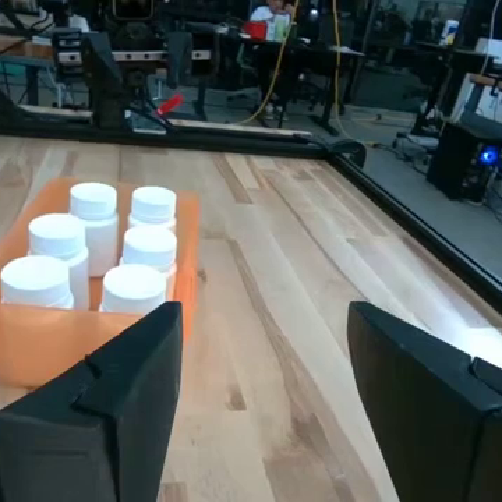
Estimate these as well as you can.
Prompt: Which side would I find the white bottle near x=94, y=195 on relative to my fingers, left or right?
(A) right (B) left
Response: (B)

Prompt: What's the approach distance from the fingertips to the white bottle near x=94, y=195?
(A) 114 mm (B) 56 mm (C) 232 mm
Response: (C)

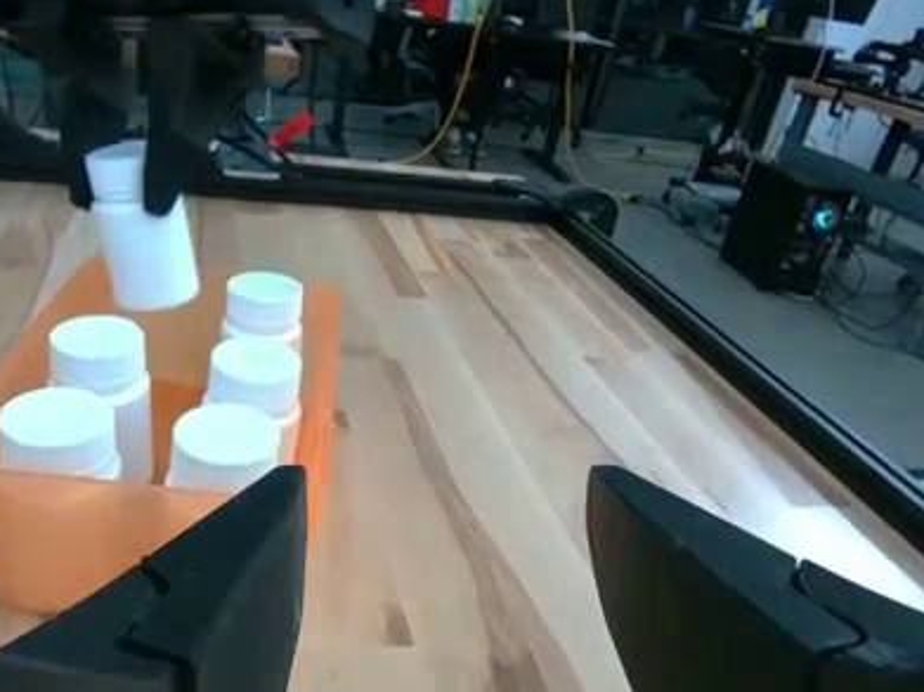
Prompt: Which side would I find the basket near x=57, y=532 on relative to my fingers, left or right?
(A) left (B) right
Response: (A)

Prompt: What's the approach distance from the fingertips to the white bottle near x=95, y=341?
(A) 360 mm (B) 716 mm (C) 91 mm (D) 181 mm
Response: (D)

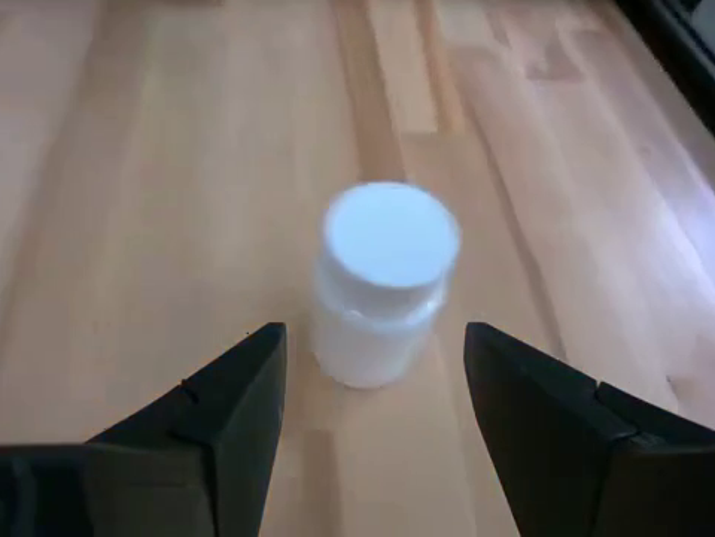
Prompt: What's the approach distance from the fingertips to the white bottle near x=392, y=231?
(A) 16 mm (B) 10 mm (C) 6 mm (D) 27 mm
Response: (D)

